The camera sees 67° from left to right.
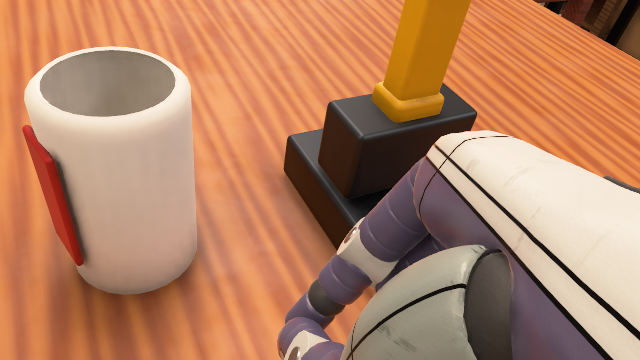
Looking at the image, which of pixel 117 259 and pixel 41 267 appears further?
pixel 41 267

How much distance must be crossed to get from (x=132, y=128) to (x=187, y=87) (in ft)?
0.126

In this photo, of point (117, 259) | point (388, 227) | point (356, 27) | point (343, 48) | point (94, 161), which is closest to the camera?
point (388, 227)

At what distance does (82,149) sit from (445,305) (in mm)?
173

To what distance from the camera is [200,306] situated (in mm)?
271

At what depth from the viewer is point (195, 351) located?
0.251m

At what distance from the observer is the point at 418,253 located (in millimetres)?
152

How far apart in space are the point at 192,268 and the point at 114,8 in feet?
1.181

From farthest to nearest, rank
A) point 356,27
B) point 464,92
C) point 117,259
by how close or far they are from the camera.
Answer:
point 356,27, point 464,92, point 117,259

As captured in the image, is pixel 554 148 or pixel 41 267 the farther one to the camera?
pixel 554 148

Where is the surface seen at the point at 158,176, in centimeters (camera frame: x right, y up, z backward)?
(-7.5, 0.2, -22.5)

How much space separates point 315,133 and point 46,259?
0.607 ft

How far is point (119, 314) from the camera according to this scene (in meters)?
0.261

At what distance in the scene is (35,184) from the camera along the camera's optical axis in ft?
1.052

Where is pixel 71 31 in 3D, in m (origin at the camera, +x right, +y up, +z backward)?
(-0.241, 0.144, -0.472)

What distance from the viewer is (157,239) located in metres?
0.250

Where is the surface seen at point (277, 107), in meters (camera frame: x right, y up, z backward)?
(-0.037, 0.063, -0.426)

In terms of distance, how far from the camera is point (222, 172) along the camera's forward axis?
35.4 cm

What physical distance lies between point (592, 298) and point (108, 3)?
0.573 metres

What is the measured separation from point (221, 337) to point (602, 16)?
113.76 inches

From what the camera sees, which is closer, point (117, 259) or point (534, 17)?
point (117, 259)

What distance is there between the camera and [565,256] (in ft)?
0.222

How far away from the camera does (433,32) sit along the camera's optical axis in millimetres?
252
